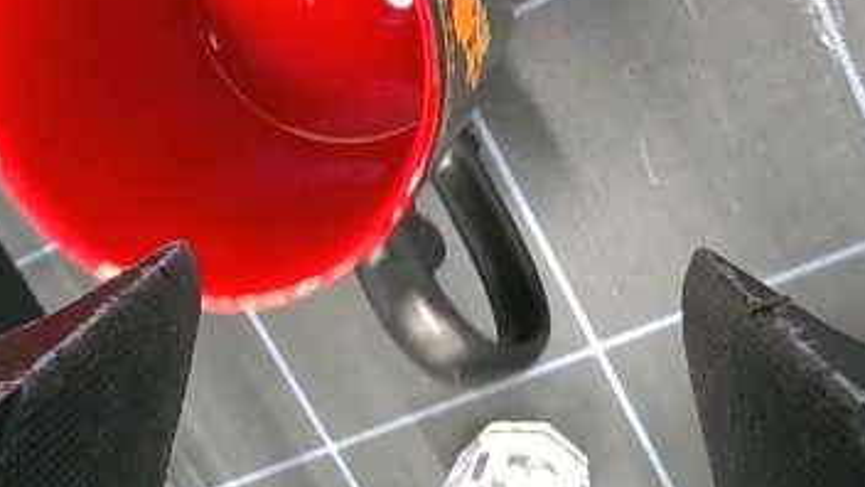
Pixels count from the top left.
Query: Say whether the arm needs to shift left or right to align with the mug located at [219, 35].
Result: left
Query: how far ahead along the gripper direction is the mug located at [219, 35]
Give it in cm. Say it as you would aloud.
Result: thirteen centimetres
